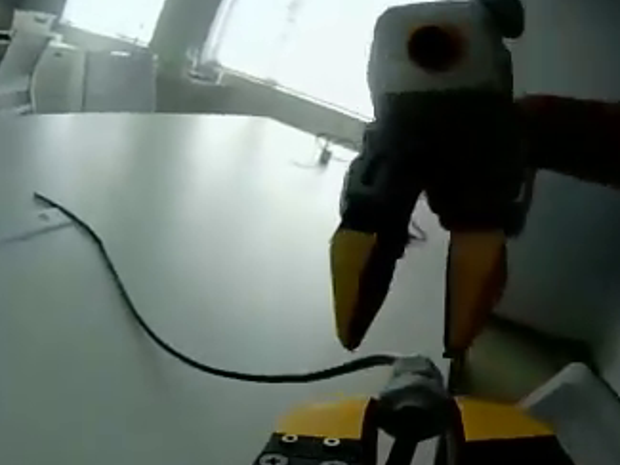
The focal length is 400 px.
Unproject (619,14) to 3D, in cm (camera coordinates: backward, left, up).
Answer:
(-158.9, -172.9, 131.8)

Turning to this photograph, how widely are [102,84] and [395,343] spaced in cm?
173.8

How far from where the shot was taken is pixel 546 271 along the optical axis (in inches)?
83.80

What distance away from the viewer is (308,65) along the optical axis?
102.79 inches

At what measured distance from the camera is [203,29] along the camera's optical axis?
288.5cm

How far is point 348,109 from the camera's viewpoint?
2.50 meters

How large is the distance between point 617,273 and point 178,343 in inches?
97.46

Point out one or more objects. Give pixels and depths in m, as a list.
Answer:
- gland (413,395): 0.112 m

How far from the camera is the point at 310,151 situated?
1.64 metres

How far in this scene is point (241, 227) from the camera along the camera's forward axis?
0.74m

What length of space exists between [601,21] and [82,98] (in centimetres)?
275.9

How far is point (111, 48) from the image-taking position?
10.903 ft

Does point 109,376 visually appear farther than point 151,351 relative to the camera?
No

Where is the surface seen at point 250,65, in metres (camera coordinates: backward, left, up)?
(-2.808, 0.487, 1.214)

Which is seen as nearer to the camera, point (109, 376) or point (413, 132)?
point (413, 132)

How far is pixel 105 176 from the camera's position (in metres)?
0.75

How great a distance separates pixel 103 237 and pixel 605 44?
8.269 ft

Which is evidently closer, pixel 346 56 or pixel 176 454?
pixel 176 454
